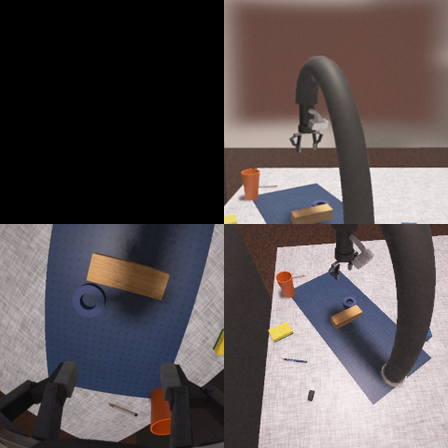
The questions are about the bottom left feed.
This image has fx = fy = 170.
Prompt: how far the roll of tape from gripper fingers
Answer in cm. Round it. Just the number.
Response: 23

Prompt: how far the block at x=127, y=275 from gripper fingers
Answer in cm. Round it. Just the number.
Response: 20

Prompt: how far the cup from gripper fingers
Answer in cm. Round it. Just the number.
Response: 29

